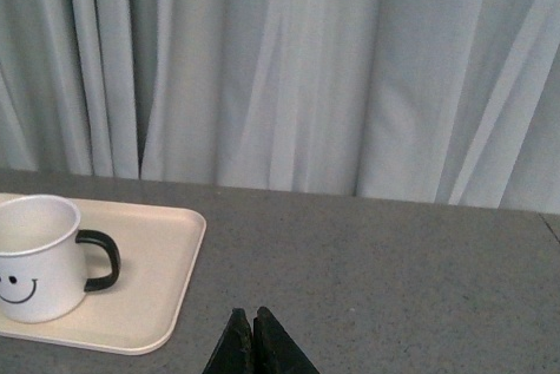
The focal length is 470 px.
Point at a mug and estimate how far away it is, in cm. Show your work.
Location: (28, 237)
Edge pixels: (22, 197), (72, 309)
Size in the image = √((72 - 22)² + (309 - 197)²) = 123 px
Actual size ≈ 11.8 cm
Depth = focal length · actual size / size in the image = 470 · 11.8 / 123 = 45.1 cm
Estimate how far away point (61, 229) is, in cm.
45.5
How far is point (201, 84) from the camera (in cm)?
60.0
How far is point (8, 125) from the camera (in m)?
0.66
